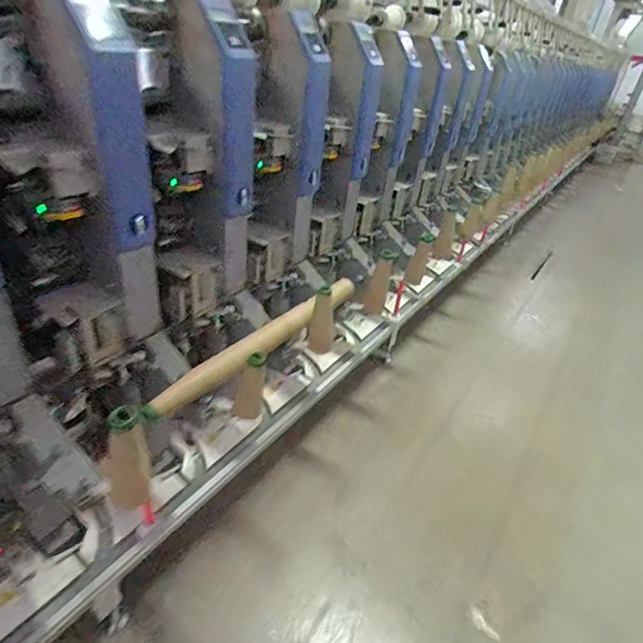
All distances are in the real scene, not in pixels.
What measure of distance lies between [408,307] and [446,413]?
22.71 inches

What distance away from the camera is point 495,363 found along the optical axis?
2.530 m

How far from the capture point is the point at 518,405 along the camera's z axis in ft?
7.304

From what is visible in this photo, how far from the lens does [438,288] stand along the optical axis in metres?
2.529

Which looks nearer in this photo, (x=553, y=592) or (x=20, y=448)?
(x=20, y=448)

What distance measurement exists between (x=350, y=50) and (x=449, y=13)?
0.873 meters

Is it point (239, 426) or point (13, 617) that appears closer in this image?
point (13, 617)

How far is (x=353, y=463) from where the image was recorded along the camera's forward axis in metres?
1.709

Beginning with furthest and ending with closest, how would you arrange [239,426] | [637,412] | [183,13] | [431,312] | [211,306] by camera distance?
[431,312] > [637,412] > [239,426] > [211,306] > [183,13]

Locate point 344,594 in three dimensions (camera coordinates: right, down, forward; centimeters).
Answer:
(6.8, 82.0, 133.8)

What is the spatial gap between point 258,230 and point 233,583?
1055 millimetres

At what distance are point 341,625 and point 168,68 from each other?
1.482 metres

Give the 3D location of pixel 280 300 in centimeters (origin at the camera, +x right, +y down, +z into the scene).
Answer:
(-13.8, -7.1, 151.6)

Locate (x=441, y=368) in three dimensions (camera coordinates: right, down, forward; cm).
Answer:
(63.7, 24.9, 235.9)

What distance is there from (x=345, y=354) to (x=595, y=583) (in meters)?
1.162

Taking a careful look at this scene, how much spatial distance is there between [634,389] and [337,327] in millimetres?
1621

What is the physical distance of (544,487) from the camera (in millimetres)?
1717

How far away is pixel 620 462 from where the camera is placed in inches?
77.44

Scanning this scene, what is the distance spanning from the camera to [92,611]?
1095 millimetres

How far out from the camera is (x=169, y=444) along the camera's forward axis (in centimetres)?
133.4

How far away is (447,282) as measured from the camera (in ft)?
8.535

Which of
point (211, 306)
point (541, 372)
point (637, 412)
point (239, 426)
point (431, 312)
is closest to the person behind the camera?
point (211, 306)

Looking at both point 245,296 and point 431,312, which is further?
point 431,312
